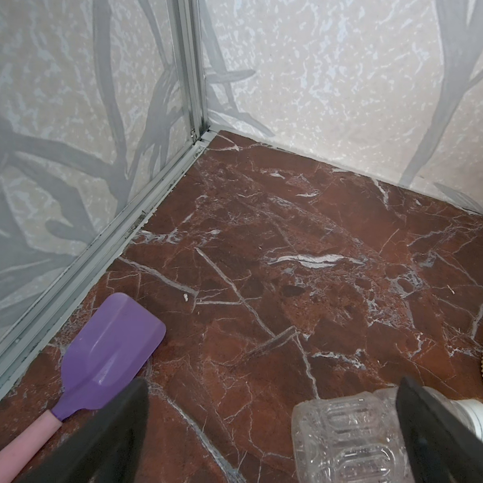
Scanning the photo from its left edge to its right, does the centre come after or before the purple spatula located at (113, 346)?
After
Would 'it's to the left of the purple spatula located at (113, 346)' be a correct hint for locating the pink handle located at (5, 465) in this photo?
Yes
